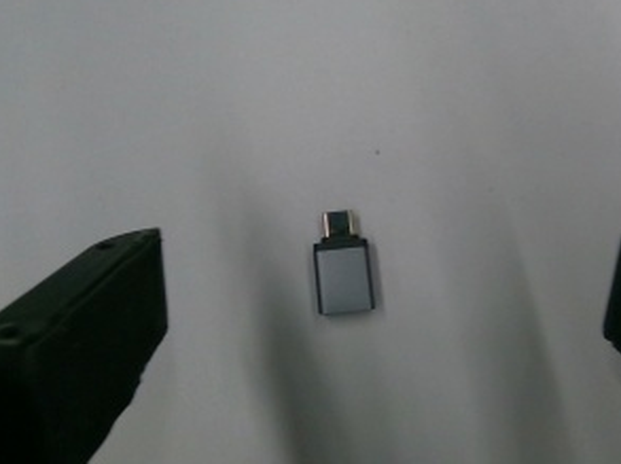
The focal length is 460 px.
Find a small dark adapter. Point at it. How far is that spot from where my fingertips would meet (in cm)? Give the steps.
Where the fingertips would meet: pixel (374, 245), depth ~ 11.2 cm
Small dark adapter: pixel (344, 248), depth ~ 12.0 cm
Forward = object depth - fingertip depth = 12.0 - 11.2 = 0.8 cm
Right of the fingertips ~ -0.7 cm
Down from the fingertips ~ 0.2 cm
Distance = sqrt(forward**2 + right**2 + down**2) = sqrt(0.8**2 + (-0.7)**2 + 0.2**2) = 1.1 cm
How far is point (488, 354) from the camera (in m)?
0.117
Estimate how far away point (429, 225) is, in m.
0.124
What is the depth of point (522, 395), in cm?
11.5
